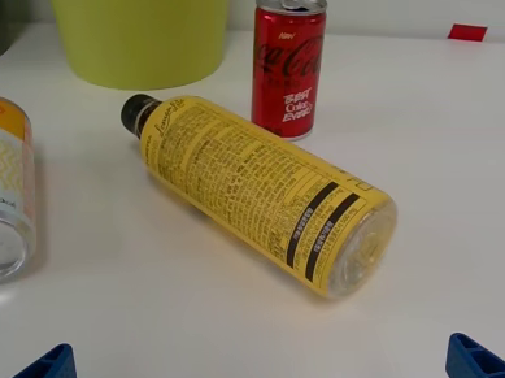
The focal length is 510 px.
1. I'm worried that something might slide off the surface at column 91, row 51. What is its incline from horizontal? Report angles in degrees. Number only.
86
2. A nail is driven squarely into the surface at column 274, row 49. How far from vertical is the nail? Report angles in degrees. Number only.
89
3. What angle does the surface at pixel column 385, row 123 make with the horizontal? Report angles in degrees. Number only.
0
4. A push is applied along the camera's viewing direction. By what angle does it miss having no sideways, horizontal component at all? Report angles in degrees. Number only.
54
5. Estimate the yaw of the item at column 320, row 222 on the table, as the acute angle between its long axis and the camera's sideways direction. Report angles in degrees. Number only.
41
